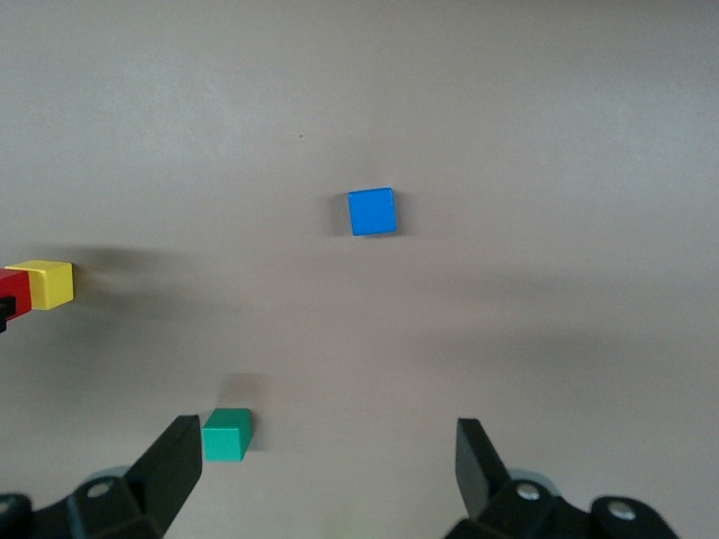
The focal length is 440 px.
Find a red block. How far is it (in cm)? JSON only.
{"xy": [14, 280], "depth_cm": 47.1}
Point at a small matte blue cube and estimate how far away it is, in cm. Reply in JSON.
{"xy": [373, 216], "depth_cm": 49.1}
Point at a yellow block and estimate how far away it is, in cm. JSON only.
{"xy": [51, 277], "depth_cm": 52.1}
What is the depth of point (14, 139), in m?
0.525
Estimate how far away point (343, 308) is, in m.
0.569
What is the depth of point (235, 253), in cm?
55.4
